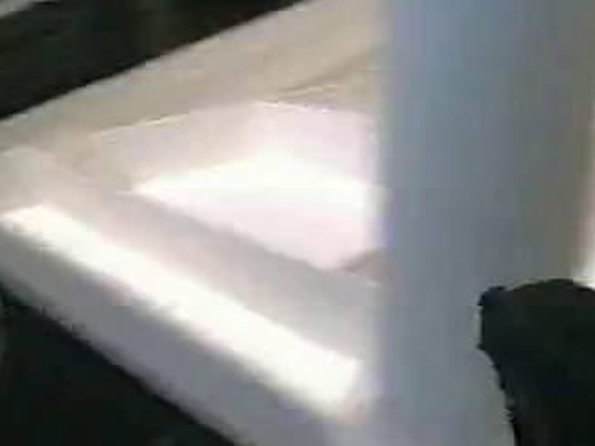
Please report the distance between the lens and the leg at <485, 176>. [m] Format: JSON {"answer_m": 0.133}
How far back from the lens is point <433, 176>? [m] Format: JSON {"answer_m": 0.136}
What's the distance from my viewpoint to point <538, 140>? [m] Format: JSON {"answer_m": 0.131}
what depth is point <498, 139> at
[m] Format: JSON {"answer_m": 0.130}
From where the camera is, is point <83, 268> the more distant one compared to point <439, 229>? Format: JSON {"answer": true}
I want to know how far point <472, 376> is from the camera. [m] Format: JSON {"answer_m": 0.138}
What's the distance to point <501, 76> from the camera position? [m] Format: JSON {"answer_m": 0.126}
